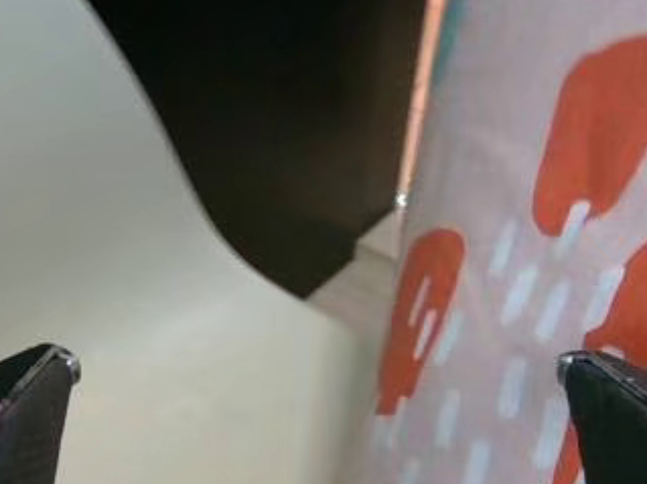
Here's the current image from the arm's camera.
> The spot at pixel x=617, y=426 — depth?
9.8 centimeters.
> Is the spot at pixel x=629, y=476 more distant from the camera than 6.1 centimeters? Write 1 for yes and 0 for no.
1
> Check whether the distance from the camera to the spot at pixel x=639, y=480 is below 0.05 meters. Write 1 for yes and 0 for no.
0
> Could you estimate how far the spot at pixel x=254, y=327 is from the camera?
79.0 centimeters.
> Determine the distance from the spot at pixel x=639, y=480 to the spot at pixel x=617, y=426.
0.9 centimeters.
